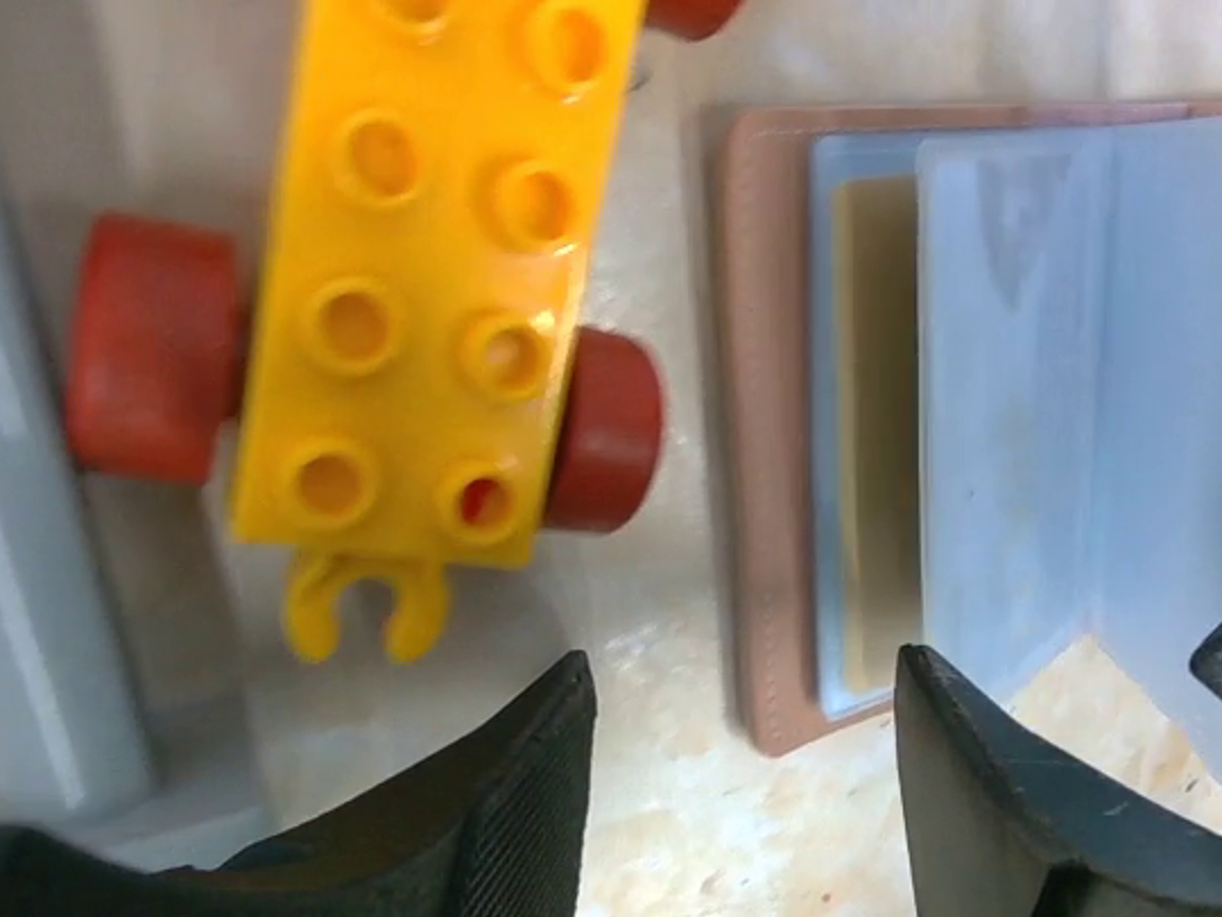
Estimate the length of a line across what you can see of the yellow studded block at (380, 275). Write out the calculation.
True size ≈ 3.1 cm
Edges: (267, 257), (575, 307)
Size in pixels = sqrt((575 - 267)^2 + (307 - 257)^2) = 312 px
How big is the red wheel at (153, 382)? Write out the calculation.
True size ≈ 2.5 cm
Edges: (141, 475), (175, 224)
Size in pixels = sqrt((175 - 141)^2 + (475 - 224)^2) = 253 px
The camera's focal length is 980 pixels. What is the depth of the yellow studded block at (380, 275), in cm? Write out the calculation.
Depth = focal length * true size / size in pixels = 980 * 3.1 / 312 = 9.7 cm
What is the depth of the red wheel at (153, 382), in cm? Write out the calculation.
Depth = focal length * true size / size in pixels = 980 * 2.5 / 253 = 9.7 cm
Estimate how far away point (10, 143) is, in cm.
10.2
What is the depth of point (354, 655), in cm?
13.5
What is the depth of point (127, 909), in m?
0.040
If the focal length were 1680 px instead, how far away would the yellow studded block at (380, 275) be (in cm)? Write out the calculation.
Depth = focal length * true size / size in pixels = 1680 * 3.1 / 312 = 16.7 cm
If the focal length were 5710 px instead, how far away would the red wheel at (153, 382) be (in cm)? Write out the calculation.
Depth = focal length * true size / size in pixels = 5710 * 2.5 / 253 = 56.4 cm
